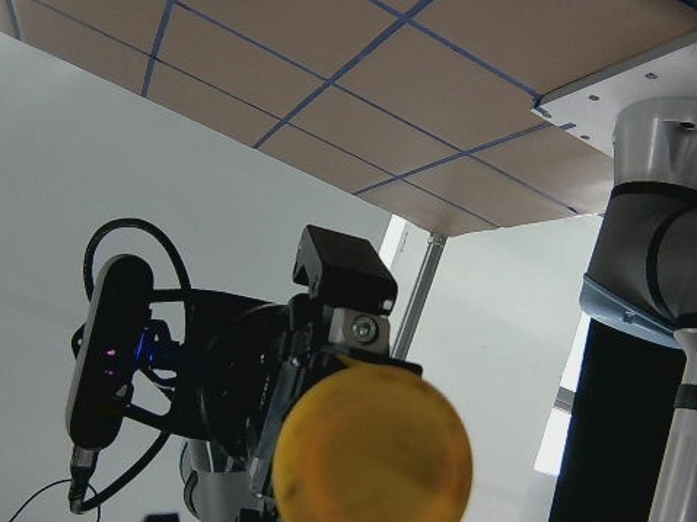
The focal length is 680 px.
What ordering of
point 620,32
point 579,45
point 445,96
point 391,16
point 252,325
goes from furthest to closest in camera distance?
1. point 445,96
2. point 391,16
3. point 579,45
4. point 620,32
5. point 252,325

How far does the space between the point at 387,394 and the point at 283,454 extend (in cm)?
2.5

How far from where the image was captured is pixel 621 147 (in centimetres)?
75.3

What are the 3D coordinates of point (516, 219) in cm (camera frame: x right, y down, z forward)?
(31.4, -7.7, 127.6)

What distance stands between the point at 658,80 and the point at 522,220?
583 mm

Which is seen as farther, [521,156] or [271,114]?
[271,114]

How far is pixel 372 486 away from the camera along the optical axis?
0.449ft

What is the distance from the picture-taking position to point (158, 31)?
3.321 ft

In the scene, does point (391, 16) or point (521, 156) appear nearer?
point (391, 16)

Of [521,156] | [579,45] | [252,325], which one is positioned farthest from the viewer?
[521,156]

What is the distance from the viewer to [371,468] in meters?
0.138

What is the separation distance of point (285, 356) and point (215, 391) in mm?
57

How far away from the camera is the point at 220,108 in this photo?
4.092 ft

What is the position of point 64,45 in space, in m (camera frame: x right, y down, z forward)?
(-0.504, -0.383, 1.207)

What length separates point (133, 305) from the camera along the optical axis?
30.2cm

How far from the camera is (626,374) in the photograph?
1.565 metres

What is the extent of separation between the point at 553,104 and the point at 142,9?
1.898 ft

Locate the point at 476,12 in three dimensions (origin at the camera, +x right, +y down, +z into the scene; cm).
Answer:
(12.9, -25.1, 69.7)

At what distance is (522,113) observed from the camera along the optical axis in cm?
86.7

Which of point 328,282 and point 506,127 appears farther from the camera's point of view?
point 506,127

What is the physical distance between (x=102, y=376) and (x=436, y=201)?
108.8 centimetres

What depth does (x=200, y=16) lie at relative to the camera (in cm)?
91.8

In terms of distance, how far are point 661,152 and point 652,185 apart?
3.6 centimetres
